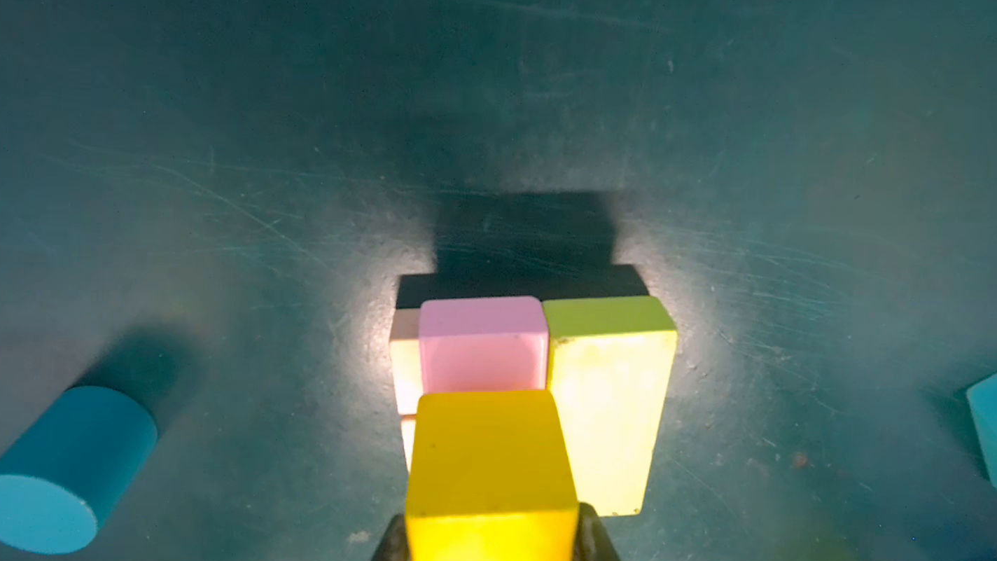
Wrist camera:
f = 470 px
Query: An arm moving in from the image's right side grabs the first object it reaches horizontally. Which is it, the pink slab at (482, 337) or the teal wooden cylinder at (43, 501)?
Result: The pink slab.
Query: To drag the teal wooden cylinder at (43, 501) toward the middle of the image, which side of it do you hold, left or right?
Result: Right.
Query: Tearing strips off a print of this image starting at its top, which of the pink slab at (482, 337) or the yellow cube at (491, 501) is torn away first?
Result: The pink slab.
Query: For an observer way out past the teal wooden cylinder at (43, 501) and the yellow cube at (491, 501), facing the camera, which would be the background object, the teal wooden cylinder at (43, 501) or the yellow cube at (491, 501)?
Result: The yellow cube.
